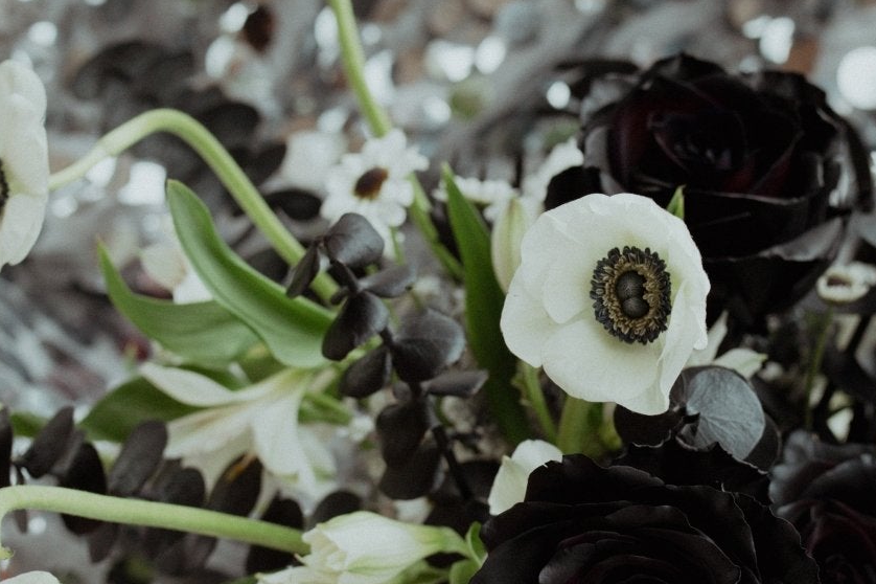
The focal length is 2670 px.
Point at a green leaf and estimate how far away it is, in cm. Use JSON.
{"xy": [485, 312], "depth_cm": 75.9}
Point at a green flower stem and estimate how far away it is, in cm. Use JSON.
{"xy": [111, 514], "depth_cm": 69.7}
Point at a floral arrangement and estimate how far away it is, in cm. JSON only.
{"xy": [583, 406], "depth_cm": 73.9}
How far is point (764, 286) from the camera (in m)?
0.739
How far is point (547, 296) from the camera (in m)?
0.674
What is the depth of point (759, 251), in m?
0.730
